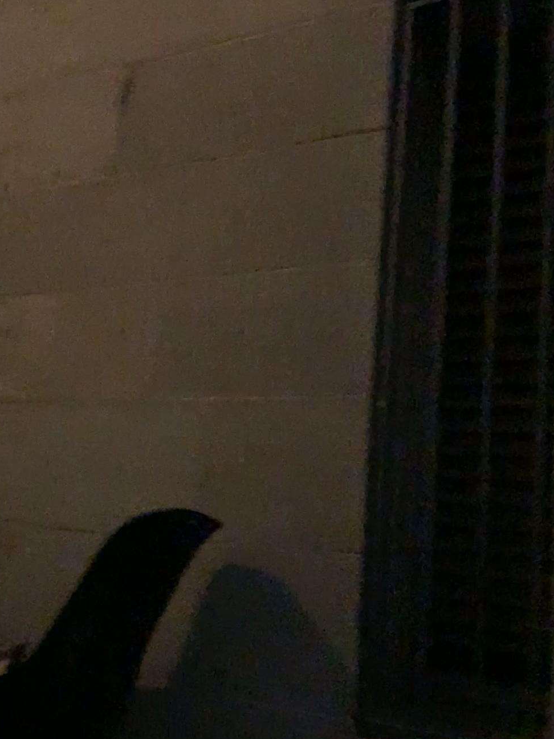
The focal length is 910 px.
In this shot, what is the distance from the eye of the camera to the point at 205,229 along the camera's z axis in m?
2.02

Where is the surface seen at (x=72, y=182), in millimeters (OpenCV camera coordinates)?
(-501, -458, 2263)

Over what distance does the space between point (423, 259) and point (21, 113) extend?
1.16 meters

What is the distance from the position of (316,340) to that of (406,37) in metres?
0.64

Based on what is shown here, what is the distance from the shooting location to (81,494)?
2076 millimetres

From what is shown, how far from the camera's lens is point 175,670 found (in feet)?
6.04

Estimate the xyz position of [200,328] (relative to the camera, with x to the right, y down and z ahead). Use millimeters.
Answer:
(-164, -89, 1974)

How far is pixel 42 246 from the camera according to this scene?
7.48 ft

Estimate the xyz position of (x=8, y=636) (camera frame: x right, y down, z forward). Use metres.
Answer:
(-0.62, 0.62, 2.11)

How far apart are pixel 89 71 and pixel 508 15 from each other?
1.02 meters

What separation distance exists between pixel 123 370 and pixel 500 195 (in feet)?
2.99

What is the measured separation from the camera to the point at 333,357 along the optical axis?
70.7 inches

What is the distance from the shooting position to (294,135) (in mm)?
1942

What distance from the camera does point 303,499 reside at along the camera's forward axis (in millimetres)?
1770

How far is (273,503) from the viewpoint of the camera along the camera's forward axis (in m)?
1.80

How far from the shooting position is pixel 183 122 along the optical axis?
211cm
